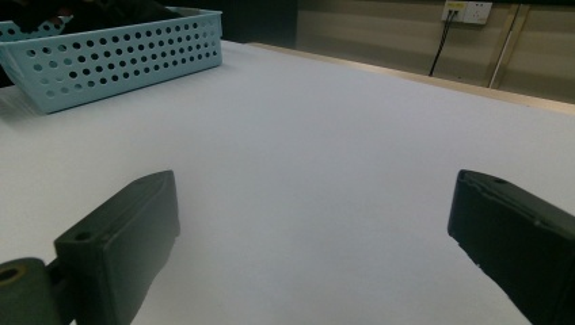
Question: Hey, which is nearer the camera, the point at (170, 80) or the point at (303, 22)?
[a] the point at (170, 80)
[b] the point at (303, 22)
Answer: a

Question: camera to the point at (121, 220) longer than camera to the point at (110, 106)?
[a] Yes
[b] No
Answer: b

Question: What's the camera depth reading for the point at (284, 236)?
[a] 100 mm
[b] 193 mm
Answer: b

